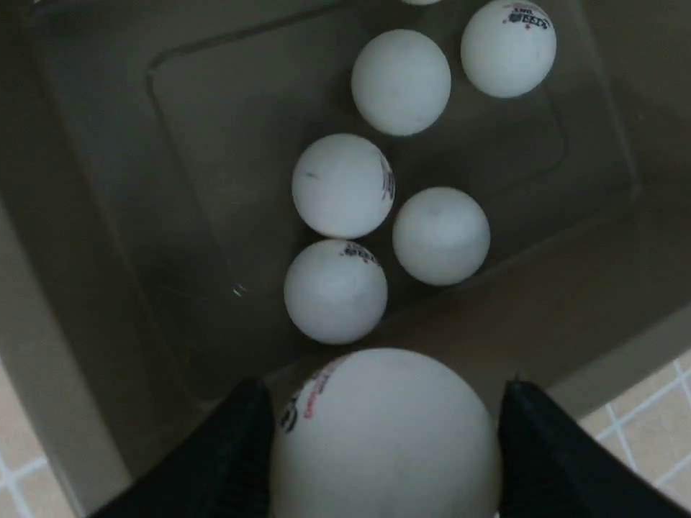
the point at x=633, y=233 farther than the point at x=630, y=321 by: 70 millimeters.
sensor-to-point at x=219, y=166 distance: 261 millimeters.
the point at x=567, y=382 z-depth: 203 millimeters.
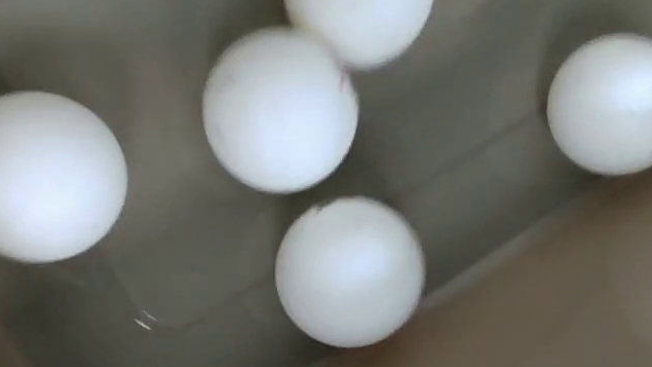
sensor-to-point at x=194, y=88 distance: 254 millimeters.
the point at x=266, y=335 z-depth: 261 millimeters.
